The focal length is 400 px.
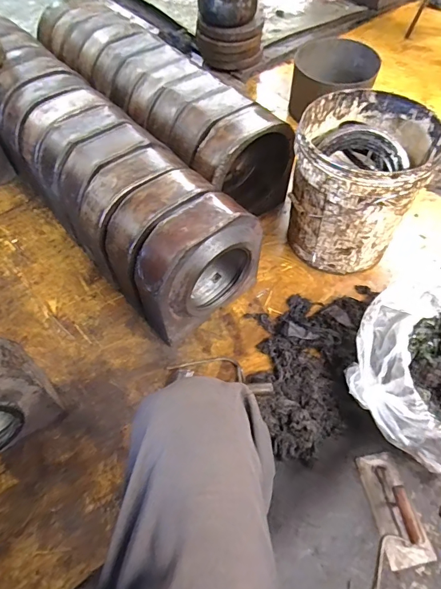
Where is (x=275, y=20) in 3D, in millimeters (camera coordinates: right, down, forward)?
(267, -1325, 1942)

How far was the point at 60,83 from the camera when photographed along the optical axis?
3.566ft

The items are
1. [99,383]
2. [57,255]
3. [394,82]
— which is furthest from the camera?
[394,82]

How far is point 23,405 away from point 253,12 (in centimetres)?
156.3

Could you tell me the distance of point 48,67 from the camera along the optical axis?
3.892 feet

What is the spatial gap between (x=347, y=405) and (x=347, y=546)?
0.264 meters

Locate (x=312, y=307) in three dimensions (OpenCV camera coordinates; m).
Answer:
(0.233, 0.034, 1.012)

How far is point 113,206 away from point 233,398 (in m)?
0.569

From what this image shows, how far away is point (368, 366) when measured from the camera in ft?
2.673

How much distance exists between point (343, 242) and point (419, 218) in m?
0.395

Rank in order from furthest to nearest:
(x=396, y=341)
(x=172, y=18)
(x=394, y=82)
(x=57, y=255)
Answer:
(x=172, y=18)
(x=394, y=82)
(x=57, y=255)
(x=396, y=341)

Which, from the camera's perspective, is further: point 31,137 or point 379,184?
point 31,137

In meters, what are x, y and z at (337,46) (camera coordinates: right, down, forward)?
(0.427, -0.906, 1.465)

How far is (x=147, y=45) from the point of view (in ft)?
3.882

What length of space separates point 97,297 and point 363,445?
2.361ft

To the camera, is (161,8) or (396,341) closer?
(396,341)

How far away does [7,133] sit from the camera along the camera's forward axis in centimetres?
110.6

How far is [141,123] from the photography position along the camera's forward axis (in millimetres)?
1104

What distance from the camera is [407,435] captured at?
744 mm

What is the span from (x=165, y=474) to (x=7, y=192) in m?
1.221

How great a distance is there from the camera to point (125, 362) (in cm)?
93.2

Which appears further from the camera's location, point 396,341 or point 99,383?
point 99,383

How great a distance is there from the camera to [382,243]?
100.3cm
